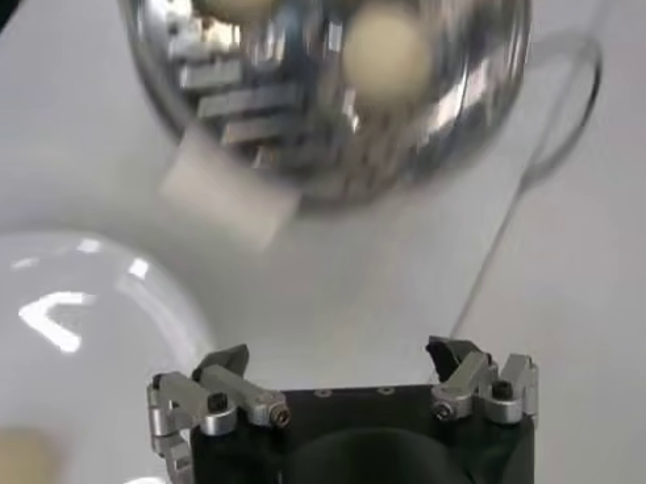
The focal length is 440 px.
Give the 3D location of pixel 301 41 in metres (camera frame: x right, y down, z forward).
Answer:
(-0.017, -0.160, 0.348)

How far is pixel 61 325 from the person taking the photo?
422mm

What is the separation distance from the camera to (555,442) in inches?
23.45

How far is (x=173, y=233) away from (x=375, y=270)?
24.4cm

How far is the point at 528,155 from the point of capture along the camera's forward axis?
599mm

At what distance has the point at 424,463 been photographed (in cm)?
12.8

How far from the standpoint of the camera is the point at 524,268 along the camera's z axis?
0.594 meters

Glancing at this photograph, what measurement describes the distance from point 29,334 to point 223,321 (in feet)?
0.613

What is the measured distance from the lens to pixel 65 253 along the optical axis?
1.369ft

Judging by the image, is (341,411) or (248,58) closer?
(341,411)

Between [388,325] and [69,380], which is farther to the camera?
[388,325]

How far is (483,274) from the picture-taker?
1.942ft

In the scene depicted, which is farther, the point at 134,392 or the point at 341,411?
the point at 134,392

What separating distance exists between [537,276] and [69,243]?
57.7 centimetres

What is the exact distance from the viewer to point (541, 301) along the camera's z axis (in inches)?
23.48

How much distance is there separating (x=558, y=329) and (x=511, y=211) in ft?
0.578

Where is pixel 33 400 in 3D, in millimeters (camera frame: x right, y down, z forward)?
(-284, 155, 414)
